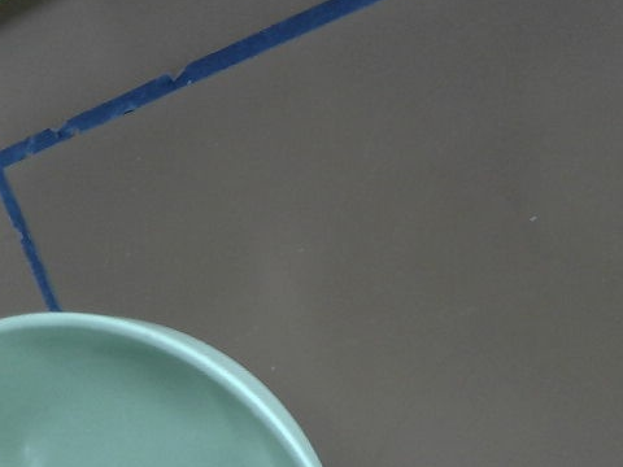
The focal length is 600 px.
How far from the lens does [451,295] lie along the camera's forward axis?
30.4 cm

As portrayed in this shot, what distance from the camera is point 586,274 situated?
286mm

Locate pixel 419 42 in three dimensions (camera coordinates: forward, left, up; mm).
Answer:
(283, -50, 89)

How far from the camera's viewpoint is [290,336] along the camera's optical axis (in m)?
0.330

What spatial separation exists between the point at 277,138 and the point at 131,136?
83mm

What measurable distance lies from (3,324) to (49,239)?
187mm

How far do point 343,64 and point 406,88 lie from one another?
0.033 meters

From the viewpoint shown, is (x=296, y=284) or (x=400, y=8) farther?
(x=296, y=284)

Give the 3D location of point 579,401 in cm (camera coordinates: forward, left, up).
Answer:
(29.9, -13.3, -8.3)

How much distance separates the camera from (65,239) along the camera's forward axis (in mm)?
351

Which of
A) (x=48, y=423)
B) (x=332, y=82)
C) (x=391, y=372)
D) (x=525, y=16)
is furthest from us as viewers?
(x=391, y=372)

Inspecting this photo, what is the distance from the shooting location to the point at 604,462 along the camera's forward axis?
0.303 m

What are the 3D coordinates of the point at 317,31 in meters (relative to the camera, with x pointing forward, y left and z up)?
(0.293, -0.003, 0.097)

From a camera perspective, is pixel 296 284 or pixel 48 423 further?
pixel 296 284

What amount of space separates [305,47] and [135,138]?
10.6 centimetres

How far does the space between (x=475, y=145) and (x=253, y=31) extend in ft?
0.400

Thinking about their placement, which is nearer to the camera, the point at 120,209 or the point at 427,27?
the point at 427,27

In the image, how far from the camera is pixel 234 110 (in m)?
0.311

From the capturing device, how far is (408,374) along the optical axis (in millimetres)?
318

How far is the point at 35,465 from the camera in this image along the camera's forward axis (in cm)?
18.7

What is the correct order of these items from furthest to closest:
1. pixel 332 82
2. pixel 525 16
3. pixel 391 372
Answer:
pixel 391 372
pixel 332 82
pixel 525 16

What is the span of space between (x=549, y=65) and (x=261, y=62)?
0.441 feet

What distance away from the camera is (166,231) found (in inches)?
13.17
